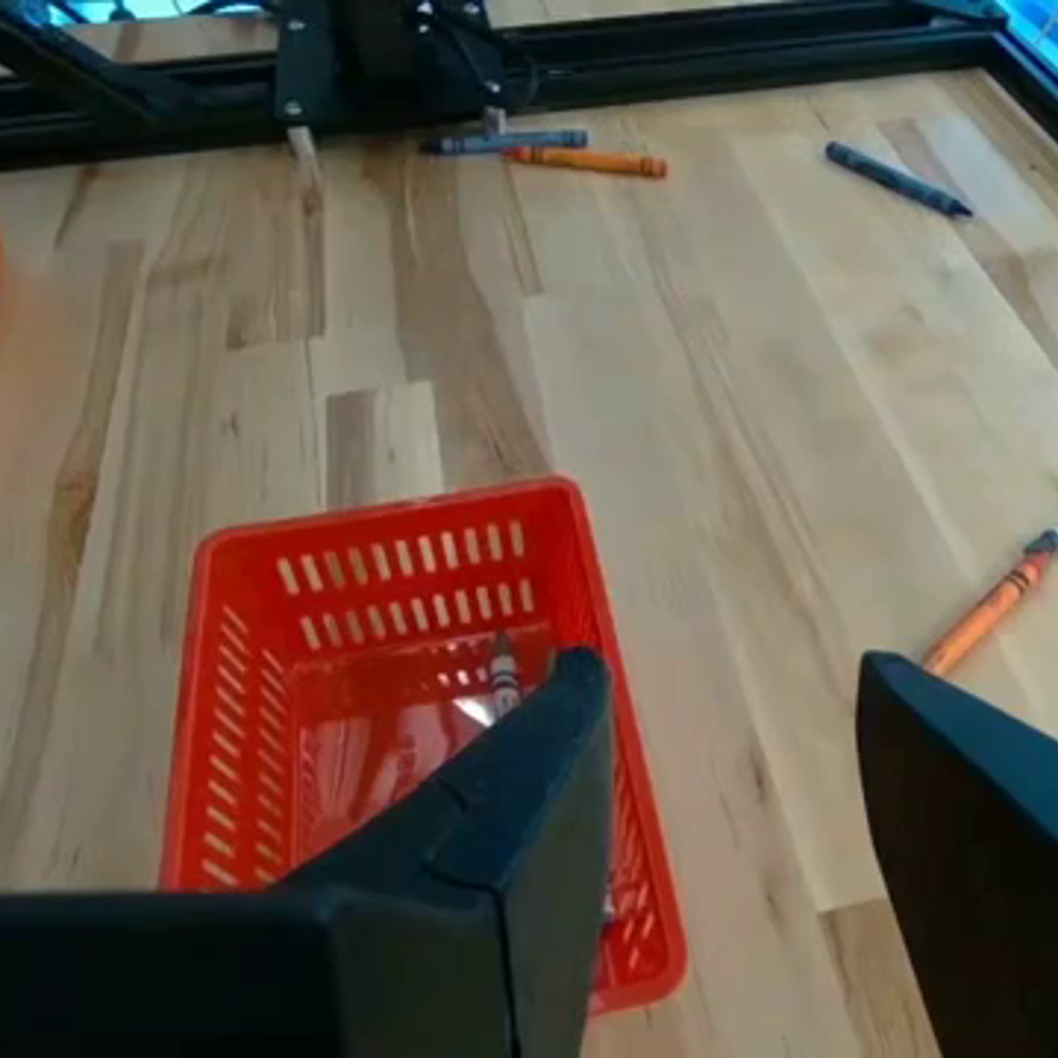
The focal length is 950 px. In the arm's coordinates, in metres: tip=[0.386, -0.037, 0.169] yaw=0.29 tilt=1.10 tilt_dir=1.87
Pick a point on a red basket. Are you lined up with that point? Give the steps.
Red basket: at (351, 603)
Where the gripper would land if lowered straight down: below the picture
Gap right in the picture: about -0.110 m
Gap up in the picture: about 0.125 m
Picture right, in the arm's axes = (cos(yaw), sin(yaw)) = (cos(0.29), sin(0.29)) = (0.958, 0.286)
Picture up, in the arm's axes = (-sin(yaw), cos(yaw)) = (-0.286, 0.958)
Move = gap right * picture right + gap up * picture up = -0.110 * (0.958, 0.286) + 0.125 * (-0.286, 0.958) = (-0.141, 0.088) m
Goal = tip + move = (0.386, -0.037) + (-0.141, 0.088) = (0.245, 0.051) m
Distance to move = sqrt((-0.141)^2 + 0.088^2) = 0.166 m
Lined up (within 0.02 m)? 0.166 >= 0.02, so no
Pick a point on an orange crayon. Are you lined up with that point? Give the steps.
Orange crayon: at (1015, 586)
Where the gripper would land if lowered straight down: below the picture
Gap right in the picture: about 0.112 m
Gap up in the picture: about 0.151 m
Picture right, in the arm's axes = (cos(yaw), sin(yaw)) = (cos(0.29), sin(0.29)) = (0.958, 0.286)
Picture up, in the arm's axes = (-sin(yaw), cos(yaw)) = (-0.286, 0.958)
Move = gap right * picture right + gap up * picture up = 0.112 * (0.958, 0.286) + 0.151 * (-0.286, 0.958) = (0.064, 0.177) m
Goal = tip + move = (0.386, -0.037) + (0.064, 0.177) = (0.450, 0.140) m
Distance to move = sqrt(0.064^2 + 0.177^2) = 0.188 m
Lined up (within 0.02 m)? 0.188 >= 0.02, so no
